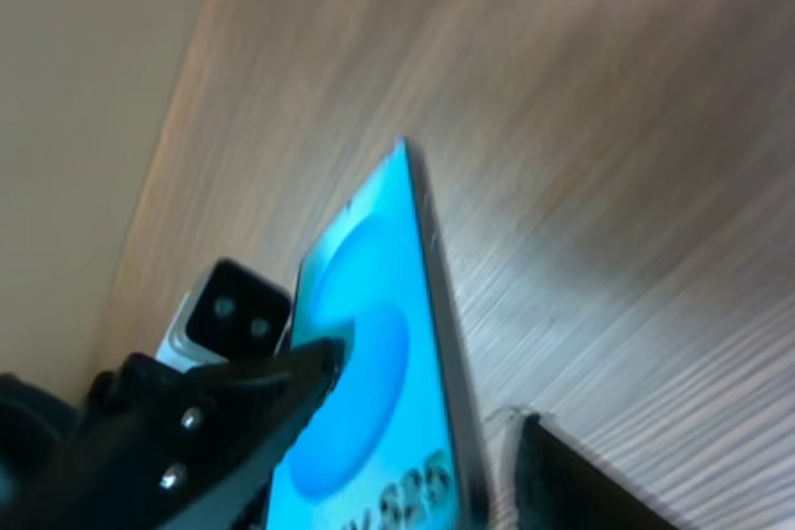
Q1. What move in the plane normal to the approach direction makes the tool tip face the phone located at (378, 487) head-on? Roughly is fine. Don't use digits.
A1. Right: zero inches, down: one inch

